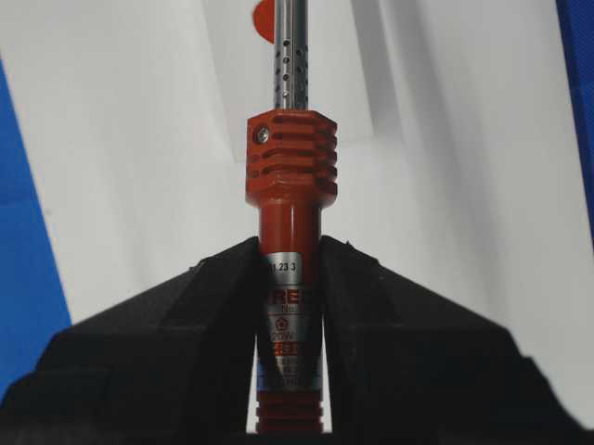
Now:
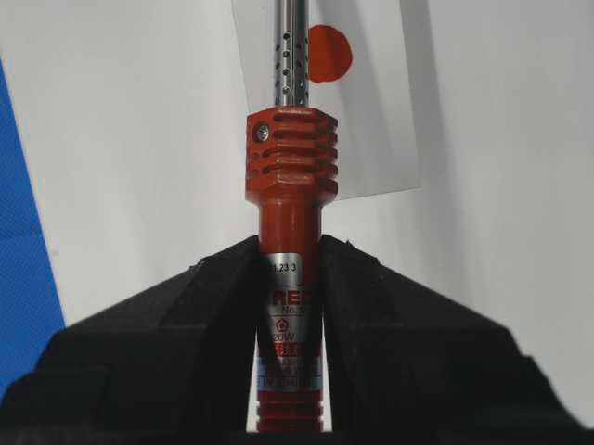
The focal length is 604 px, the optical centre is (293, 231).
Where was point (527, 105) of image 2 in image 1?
[470, 64]
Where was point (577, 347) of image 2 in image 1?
[529, 284]
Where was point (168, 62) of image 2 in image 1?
[146, 39]
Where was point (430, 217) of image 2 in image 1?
[388, 170]
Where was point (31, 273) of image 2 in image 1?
[29, 237]
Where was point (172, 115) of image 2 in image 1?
[151, 86]
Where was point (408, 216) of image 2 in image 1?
[368, 169]
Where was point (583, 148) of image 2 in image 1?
[523, 102]
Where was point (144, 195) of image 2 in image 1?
[129, 160]
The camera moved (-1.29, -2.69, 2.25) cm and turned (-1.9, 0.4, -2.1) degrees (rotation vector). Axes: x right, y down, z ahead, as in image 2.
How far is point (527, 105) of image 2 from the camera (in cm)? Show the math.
Match in image 1: (470, 64)
Lens distortion: small
Corrected for the turn = (470, 64) rotated by (1.9, -0.4, 2.1) degrees = (474, 49)
Shift in y = 49 - 105 = -56 px
Pixels from centre = 49 - 231 = -182 px
Depth = (focal length * move down - pixels from centre * move ahead) / shift = (604 * (-2.69) - (-182) * 2.25) / (-56) = (-1624.76 - (-409.5)) / (-56) = -1215.26 / (-56) = 21.7 cm
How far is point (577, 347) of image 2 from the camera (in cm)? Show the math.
Match in image 1: (529, 284)
Lens distortion: small
Corrected for the turn = (529, 284) rotated by (1.9, -0.4, 2.1) degrees = (522, 272)
Shift in y = 272 - 347 = -75 px
Pixels from centre = 272 - 231 = 41 px
Depth = (focal length * move down - pixels from centre * move ahead) / shift = (604 * (-2.69) - 41 * 2.25) / (-75) = (-1624.76 - 92.25) / (-75) = -1717.01 / (-75) = 22.9 cm
